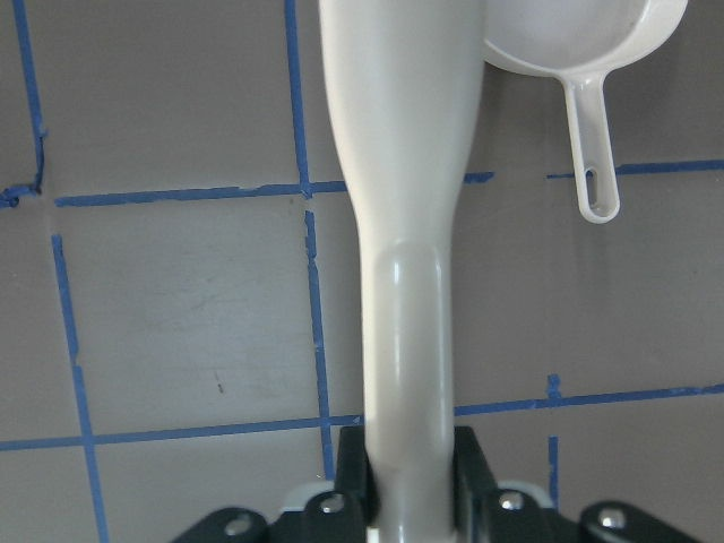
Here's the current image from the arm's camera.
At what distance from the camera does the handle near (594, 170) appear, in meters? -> I'd say 0.444 meters.
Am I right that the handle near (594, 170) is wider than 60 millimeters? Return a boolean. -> false
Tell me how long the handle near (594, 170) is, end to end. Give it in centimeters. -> I'd put the handle near (594, 170) at 12.6 centimeters.
